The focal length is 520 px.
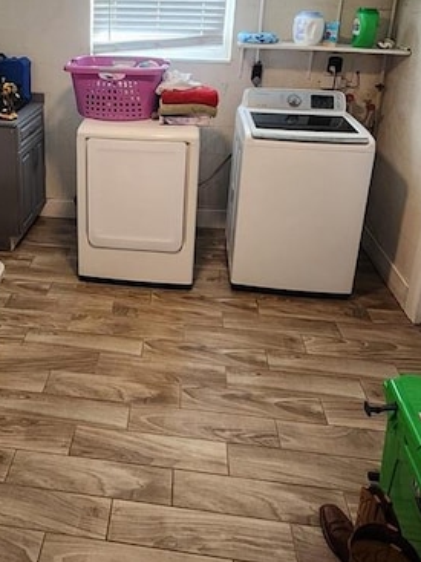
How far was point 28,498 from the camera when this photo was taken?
183cm

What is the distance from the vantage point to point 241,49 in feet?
10.4

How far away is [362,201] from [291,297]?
651 mm

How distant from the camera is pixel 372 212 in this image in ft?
11.6

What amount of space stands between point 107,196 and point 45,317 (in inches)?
27.8

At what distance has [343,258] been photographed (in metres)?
2.96

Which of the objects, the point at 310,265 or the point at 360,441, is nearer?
the point at 360,441

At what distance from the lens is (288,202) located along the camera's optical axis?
2.79 metres

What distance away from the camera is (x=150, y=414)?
2.22m

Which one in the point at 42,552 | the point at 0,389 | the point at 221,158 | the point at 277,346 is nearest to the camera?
the point at 42,552

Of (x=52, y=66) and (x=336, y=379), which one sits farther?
(x=52, y=66)

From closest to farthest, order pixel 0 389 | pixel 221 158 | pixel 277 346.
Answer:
pixel 0 389, pixel 277 346, pixel 221 158

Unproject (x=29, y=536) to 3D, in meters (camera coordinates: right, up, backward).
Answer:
(-0.57, -0.75, -1.74)

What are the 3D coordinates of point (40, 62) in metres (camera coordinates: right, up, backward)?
(-1.13, 1.47, -3.12)

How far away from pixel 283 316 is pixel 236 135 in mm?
1013

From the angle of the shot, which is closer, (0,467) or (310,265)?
(0,467)

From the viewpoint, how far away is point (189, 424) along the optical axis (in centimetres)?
220

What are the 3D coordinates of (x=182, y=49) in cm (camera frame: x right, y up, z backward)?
(-17, 155, -324)

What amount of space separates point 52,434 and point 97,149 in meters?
1.35

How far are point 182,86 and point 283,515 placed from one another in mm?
1959

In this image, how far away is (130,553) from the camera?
1.75 m

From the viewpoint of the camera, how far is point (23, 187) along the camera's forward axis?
119 inches

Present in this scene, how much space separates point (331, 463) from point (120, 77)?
6.42 ft
